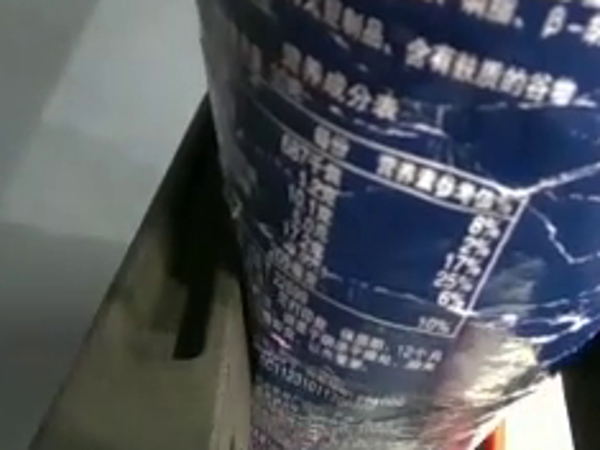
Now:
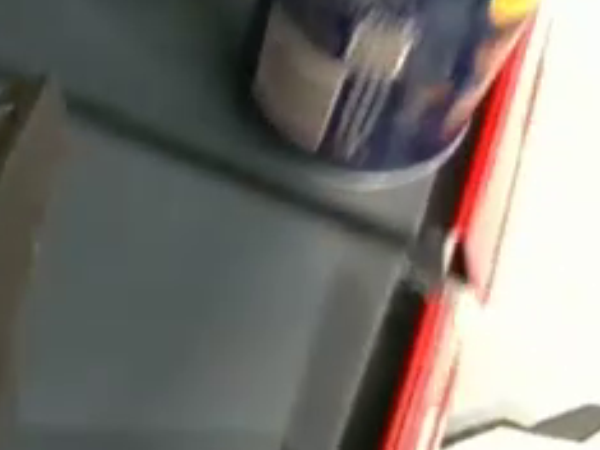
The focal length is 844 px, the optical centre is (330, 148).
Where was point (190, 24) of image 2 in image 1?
hidden
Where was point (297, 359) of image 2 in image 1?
out of view
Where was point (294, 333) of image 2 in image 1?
out of view
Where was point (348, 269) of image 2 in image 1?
out of view
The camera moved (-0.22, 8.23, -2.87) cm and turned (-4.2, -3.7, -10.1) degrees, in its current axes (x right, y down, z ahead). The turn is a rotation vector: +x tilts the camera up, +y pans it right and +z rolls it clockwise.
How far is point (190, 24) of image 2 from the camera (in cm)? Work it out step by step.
Match in image 1: hidden, so can't triangulate
Depth by eye ≈ 23.9 cm
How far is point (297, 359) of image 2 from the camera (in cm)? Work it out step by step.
Match in image 1: out of view, so can't triangulate
Depth by eye ≈ 19.7 cm
